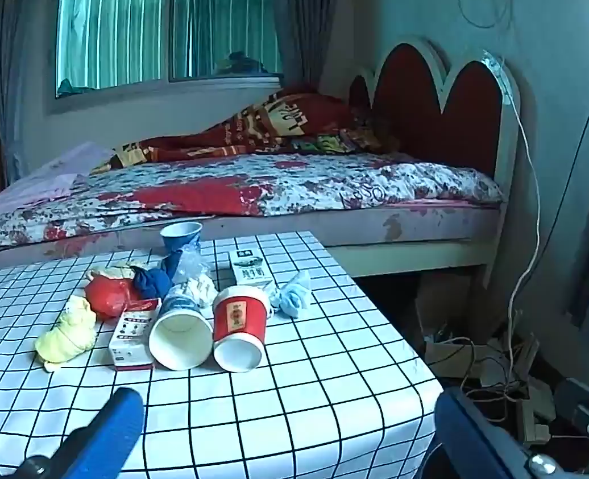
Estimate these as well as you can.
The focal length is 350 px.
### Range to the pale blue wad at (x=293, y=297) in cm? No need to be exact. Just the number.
46

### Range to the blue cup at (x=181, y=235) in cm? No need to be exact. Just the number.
63

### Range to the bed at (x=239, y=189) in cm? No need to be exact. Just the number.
85

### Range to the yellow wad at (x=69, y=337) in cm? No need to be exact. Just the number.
35

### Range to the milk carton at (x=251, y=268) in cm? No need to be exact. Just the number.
51

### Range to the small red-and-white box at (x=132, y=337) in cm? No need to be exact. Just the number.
36

